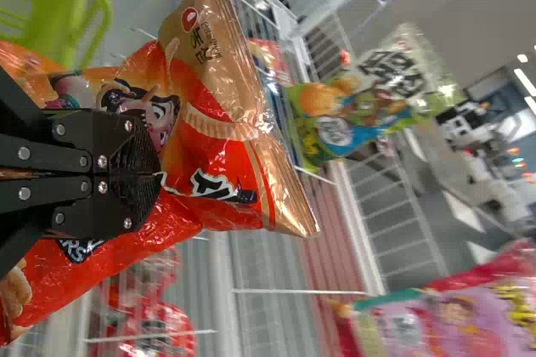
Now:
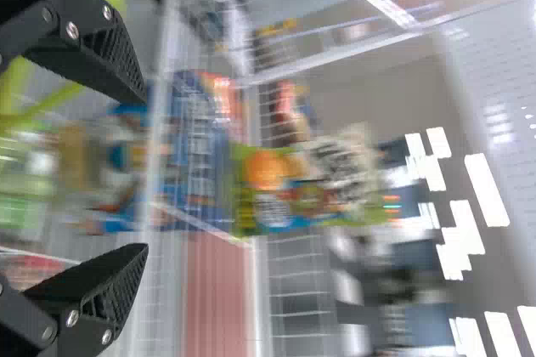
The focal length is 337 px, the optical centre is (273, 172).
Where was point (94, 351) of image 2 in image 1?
on the gripper
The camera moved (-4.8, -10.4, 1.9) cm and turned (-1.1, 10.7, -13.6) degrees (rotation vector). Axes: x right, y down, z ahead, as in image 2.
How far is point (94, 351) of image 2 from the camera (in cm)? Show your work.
Match in image 1: it moves with the camera, so can't triangulate
Depth ≈ 11.2 cm
